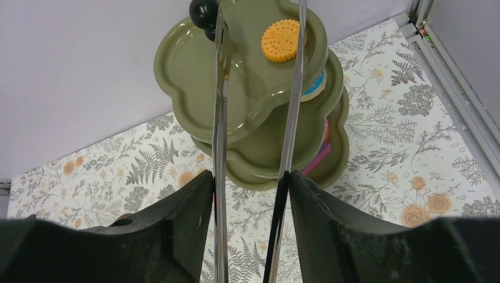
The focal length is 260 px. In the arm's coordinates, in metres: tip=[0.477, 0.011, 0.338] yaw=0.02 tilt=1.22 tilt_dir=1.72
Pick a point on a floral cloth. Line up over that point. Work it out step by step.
Floral cloth: pixel (412, 181)
Where the gripper would land: (318, 210)
Gap right in the picture ≈ 0.153 m
Gap up in the picture ≈ 0.041 m
Picture right, in the arm's axes = (cos(yaw), sin(yaw)) = (cos(0.02), sin(0.02)) = (1.000, 0.020)
Picture up, in the arm's axes = (-sin(yaw), cos(yaw)) = (-0.020, 1.000)
Move = gap right × picture right + gap up × picture up = 0.153 × (1.000, 0.020) + 0.041 × (-0.020, 1.000) = (0.152, 0.044) m
New position = tip + move = (0.477, 0.011) + (0.152, 0.044) = (0.629, 0.055) m
Length of the move = √(0.152² + 0.044²) = 0.158 m
Lined up before moving (within 0.02 m)? 0.158 ≥ 0.02, so no
